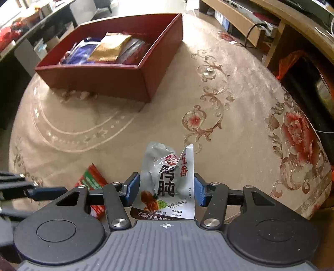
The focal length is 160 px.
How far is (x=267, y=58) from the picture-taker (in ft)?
1.021

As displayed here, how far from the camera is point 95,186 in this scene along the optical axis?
165 millimetres

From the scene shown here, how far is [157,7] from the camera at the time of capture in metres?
1.086

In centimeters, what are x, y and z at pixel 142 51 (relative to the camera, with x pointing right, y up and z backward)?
(-3.5, 12.9, -19.5)

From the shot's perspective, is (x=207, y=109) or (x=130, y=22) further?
(x=130, y=22)

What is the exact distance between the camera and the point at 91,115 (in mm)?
217

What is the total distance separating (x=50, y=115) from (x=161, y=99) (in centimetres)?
21.4

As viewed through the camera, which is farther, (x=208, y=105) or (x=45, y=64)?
(x=45, y=64)

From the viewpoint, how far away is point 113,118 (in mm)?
210

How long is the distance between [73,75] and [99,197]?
0.688 ft

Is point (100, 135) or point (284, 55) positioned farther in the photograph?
point (284, 55)

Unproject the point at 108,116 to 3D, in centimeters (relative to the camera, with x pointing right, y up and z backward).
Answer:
(-8.4, 3.5, -21.2)

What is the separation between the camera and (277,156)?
0.164m

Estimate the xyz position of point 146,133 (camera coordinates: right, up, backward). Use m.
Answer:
(-0.026, 0.009, -0.196)

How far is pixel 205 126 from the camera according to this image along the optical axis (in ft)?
0.625

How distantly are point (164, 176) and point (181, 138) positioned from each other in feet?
0.231

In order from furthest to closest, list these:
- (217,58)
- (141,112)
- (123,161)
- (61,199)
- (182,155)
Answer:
(217,58), (141,112), (123,161), (182,155), (61,199)

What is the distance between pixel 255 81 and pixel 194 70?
0.103 meters

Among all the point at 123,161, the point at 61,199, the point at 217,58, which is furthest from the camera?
the point at 217,58

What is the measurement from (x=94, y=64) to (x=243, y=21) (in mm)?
385

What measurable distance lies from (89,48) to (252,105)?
29.4cm

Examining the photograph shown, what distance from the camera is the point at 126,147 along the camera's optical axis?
0.625ft

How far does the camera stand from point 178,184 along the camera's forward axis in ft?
0.413
